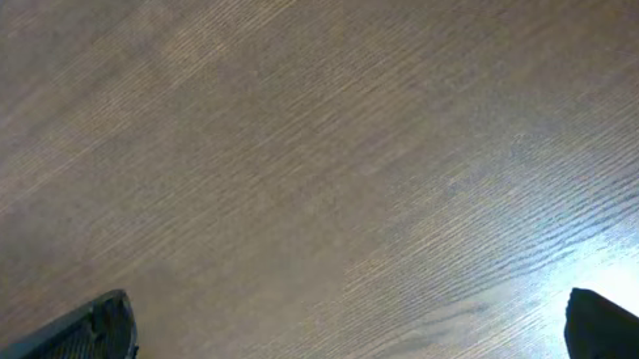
Q: Give me the depth of pixel [172, 291]. In millimeters, please.
A: 346 millimetres.
Q: 700 millimetres — is pixel [263, 218] closer than that to the camera? Answer yes or no.
A: Yes.
Q: Camera-to-pixel [465, 299] range, in millimeters?
A: 321 millimetres.
Q: Determine whether pixel [612, 325] is located at a distance greater than 100 millimetres from the camera. Answer yes or no.
A: No.
Q: Looking at this photo, what's the depth of pixel [32, 102], in millimeters?
A: 346 millimetres.
Q: distance camera pixel [473, 39]
In millimeters, please.
A: 304 millimetres.
Q: Pixel [473, 39] is how far from pixel [465, 299], in millimeters?
A: 195 millimetres.
Q: Give me the depth of pixel [37, 60]. In millimeters, please.
A: 343 millimetres.
